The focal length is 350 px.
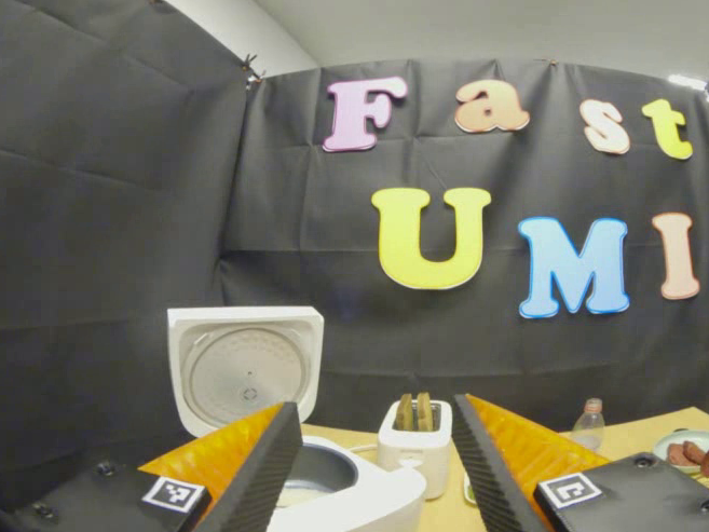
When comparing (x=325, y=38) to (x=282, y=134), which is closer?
(x=282, y=134)

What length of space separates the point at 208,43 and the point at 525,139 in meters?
1.31

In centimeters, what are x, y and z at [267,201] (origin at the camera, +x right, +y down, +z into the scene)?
(-32.3, -26.7, 122.0)

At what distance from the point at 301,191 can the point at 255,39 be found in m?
1.99

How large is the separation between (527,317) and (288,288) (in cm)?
75.7

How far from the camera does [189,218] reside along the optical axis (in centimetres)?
108.2

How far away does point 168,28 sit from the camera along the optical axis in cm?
82.0

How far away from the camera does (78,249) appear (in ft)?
2.19

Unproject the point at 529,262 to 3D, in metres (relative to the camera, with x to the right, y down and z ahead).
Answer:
(0.506, -0.007, 0.912)

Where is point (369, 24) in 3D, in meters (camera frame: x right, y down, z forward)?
(0.095, -2.247, 2.183)

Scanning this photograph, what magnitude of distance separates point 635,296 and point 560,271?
0.863 feet

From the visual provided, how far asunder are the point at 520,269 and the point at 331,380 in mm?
696

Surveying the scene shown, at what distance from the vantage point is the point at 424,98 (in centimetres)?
110.3

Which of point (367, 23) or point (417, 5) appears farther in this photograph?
point (367, 23)

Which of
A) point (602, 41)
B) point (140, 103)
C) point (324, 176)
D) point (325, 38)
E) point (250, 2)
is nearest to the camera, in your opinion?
point (140, 103)

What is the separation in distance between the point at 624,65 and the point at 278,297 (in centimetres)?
295.0

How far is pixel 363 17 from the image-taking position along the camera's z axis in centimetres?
211.0

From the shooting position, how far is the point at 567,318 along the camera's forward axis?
2.780ft

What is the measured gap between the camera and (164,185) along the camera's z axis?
0.97 m

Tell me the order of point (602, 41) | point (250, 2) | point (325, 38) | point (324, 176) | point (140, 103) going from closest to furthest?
point (140, 103)
point (324, 176)
point (602, 41)
point (250, 2)
point (325, 38)

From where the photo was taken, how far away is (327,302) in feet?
3.57

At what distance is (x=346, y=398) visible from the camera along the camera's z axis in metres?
1.02

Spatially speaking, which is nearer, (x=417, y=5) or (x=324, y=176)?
(x=324, y=176)
